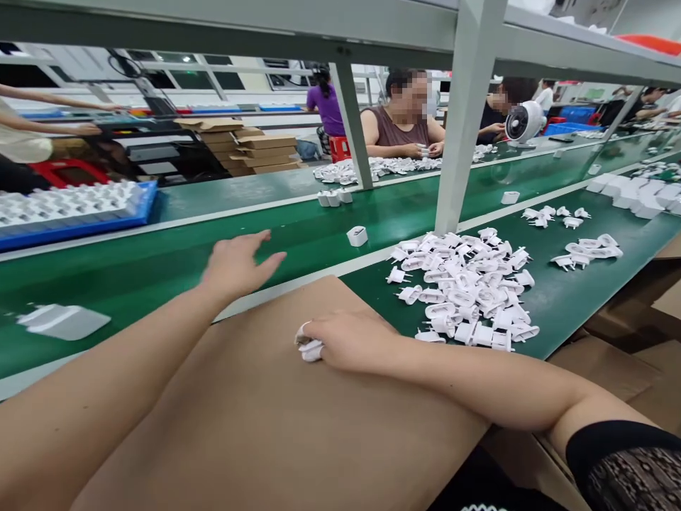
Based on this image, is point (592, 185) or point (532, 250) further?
point (592, 185)

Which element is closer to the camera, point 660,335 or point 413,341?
point 413,341

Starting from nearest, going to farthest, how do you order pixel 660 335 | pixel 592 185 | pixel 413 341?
pixel 413 341 < pixel 660 335 < pixel 592 185

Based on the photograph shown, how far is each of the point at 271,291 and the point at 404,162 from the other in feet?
2.897

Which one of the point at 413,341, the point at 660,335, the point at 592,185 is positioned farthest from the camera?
the point at 592,185

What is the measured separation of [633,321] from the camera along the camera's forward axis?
0.436m

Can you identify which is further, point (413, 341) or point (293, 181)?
point (293, 181)

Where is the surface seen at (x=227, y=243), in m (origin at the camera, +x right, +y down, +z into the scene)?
(-0.157, -0.023, 0.424)

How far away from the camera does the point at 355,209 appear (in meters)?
0.773

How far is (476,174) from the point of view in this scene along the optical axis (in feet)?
4.852

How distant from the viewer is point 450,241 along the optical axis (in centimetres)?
44.6

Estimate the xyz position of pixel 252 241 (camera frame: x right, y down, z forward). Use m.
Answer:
(-0.124, -0.028, 0.422)

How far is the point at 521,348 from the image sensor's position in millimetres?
247

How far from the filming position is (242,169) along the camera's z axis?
2803 millimetres

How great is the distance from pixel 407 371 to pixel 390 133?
1305mm

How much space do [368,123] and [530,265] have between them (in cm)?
110.8

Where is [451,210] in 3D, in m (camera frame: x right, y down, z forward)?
(0.230, -0.132, 0.433)

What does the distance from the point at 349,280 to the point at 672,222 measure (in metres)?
0.936

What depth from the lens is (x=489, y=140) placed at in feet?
4.534

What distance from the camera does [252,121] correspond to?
2883mm

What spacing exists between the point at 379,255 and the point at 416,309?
17.7 cm

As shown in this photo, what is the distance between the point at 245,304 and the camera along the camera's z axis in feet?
1.450

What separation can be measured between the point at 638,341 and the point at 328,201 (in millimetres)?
1204
